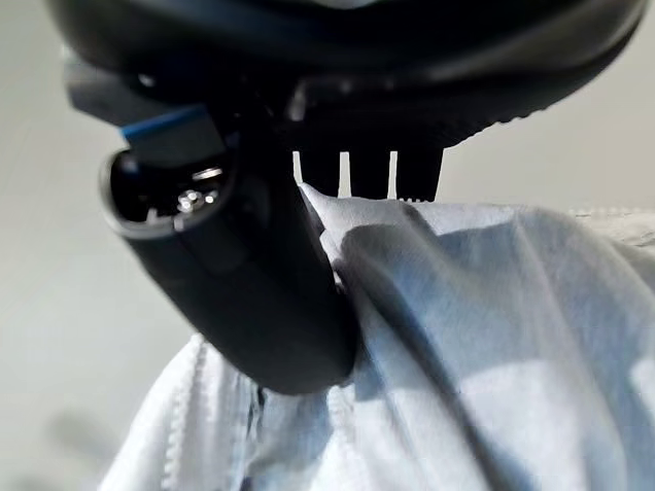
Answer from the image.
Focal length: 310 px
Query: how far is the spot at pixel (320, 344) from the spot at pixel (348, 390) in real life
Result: 21 millimetres.
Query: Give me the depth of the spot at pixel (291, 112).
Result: 50 millimetres.
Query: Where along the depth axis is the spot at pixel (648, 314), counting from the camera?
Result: 77 millimetres.
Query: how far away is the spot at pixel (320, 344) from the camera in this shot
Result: 63 millimetres.
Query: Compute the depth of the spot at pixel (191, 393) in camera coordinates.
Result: 74 millimetres.
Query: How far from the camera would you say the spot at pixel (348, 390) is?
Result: 75 millimetres.
